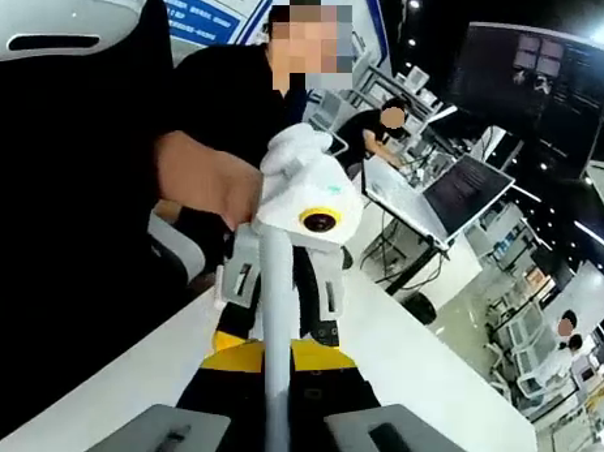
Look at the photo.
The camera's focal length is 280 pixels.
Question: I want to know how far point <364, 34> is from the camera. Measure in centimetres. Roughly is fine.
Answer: 312 centimeters.

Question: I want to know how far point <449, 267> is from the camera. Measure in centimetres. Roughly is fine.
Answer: 178 centimeters.

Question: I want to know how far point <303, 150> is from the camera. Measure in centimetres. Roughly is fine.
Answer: 19 centimeters.

